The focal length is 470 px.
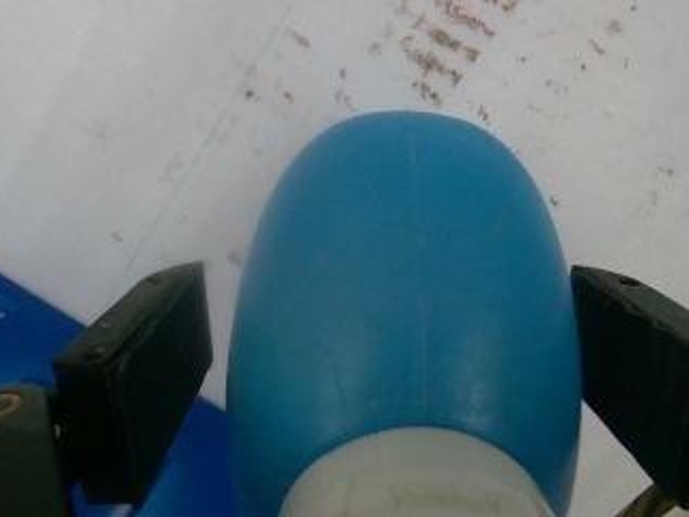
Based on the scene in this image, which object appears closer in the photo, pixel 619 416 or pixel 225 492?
pixel 619 416

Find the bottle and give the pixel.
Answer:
(410, 291)

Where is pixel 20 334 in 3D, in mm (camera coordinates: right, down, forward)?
(-145, 34, 206)

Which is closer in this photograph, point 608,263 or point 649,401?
point 649,401

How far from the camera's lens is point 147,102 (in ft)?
0.687

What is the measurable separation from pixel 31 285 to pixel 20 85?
0.316ft

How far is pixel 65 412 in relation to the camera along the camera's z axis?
2.62 inches

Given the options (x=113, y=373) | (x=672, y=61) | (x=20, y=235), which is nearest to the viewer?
(x=113, y=373)

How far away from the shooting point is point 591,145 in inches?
8.42

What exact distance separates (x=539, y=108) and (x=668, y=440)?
0.559 feet

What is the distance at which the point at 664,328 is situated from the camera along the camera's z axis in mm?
74

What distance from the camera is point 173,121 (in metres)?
0.212

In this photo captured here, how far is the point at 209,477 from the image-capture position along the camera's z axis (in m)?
0.207

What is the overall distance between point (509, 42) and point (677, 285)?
145mm

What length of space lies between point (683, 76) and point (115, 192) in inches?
10.36

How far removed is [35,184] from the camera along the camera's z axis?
220 millimetres

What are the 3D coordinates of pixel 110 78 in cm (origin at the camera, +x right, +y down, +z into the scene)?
(-10.5, -8.1, 20.7)

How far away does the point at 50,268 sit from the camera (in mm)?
231
